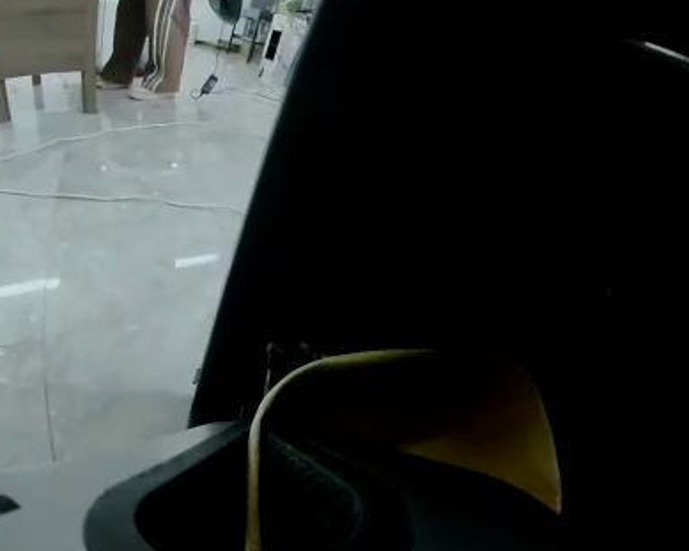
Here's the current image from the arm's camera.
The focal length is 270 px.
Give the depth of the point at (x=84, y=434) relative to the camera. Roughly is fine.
8 in.
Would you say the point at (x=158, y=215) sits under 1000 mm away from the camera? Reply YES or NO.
YES.
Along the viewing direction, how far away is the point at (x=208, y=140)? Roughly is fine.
36 in.
